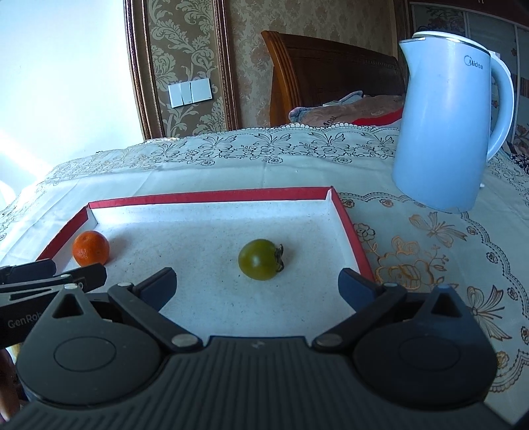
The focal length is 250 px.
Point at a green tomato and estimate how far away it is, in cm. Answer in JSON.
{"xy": [260, 257], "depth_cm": 18.6}
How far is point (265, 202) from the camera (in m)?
0.268
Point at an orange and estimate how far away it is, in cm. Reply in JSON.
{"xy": [91, 247], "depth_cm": 21.0}
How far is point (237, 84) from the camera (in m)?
1.019
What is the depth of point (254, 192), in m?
0.266
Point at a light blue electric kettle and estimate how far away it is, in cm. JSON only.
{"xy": [447, 144], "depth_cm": 23.0}
